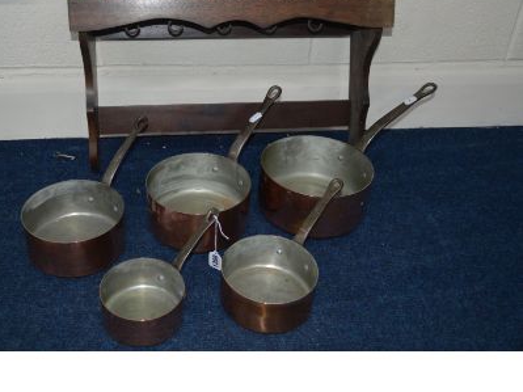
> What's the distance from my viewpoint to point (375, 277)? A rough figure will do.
1.4 m.
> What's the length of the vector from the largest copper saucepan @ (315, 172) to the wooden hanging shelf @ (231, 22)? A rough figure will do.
0.3 m.
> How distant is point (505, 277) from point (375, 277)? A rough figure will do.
0.2 m.
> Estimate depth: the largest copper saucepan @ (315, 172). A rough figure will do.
1.6 m.
